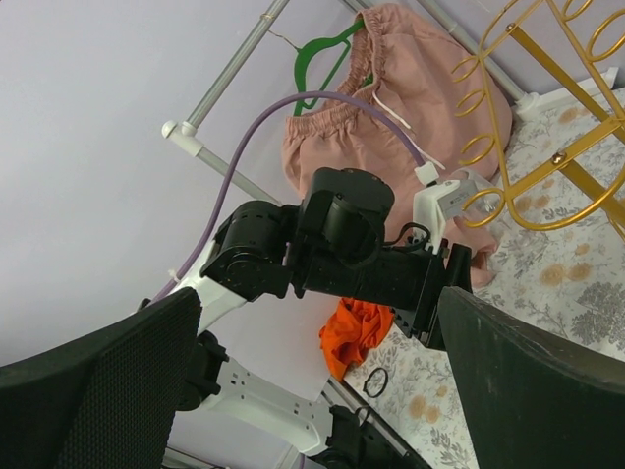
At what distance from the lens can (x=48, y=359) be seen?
8.4 centimetres

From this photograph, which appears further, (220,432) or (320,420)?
(220,432)

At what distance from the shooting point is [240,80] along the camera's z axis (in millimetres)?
871

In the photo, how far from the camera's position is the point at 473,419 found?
11.6 centimetres

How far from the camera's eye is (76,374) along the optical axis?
76 millimetres

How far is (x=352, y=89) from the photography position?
0.745 meters

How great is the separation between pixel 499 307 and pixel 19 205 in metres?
0.851

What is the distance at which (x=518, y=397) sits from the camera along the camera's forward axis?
0.290 feet

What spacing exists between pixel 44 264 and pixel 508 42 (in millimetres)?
965

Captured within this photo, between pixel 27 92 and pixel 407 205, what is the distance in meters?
0.707

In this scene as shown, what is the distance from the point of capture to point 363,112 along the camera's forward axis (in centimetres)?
74.2

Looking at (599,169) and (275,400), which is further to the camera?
(599,169)

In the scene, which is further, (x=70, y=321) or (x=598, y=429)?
(x=70, y=321)

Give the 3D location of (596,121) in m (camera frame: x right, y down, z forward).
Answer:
(0.490, -0.196, 0.718)

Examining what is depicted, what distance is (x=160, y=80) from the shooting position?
830 millimetres

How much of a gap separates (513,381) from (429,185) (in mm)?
346

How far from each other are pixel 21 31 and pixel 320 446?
856mm

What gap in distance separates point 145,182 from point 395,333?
0.580 meters

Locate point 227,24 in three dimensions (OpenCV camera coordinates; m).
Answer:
(-0.171, -0.424, 0.861)

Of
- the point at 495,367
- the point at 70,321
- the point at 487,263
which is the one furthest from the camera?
the point at 70,321

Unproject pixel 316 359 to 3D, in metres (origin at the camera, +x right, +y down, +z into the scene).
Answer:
(0.011, 0.283, 0.962)

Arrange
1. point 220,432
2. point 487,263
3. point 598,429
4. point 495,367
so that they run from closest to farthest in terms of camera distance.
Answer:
point 598,429 < point 495,367 < point 487,263 < point 220,432

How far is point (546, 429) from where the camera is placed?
77 mm
